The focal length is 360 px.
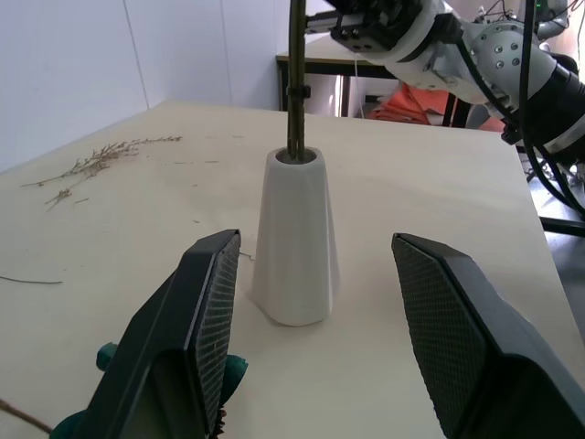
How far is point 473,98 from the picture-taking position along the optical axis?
316 millimetres

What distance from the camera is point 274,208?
25.2cm

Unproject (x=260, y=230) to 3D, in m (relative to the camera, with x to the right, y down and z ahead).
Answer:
(-0.025, 0.008, 0.275)

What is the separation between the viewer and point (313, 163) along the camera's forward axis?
0.796ft

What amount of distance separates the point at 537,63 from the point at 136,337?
1.065ft

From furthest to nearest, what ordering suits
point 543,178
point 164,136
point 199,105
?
point 199,105, point 164,136, point 543,178

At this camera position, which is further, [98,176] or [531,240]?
[98,176]

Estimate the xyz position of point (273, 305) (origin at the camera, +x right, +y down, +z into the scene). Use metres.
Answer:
(-0.016, 0.068, 0.290)

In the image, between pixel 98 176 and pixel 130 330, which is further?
pixel 98 176

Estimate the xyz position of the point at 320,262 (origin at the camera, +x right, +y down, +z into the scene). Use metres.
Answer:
(0.020, 0.032, 0.273)

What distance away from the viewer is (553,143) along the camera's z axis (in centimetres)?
30.1

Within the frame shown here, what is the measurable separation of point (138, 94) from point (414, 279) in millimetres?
928

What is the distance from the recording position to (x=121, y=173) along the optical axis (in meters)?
0.569

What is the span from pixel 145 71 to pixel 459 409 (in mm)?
983

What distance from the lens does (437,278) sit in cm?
7.6

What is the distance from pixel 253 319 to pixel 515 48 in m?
0.293

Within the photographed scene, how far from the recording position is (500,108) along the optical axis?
29.8cm

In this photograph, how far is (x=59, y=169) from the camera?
592 mm

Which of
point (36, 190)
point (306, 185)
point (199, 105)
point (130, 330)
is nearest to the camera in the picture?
point (130, 330)

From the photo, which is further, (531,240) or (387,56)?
(531,240)

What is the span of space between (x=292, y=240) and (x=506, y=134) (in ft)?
0.732

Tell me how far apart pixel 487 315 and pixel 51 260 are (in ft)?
1.431

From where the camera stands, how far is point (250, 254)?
377 mm
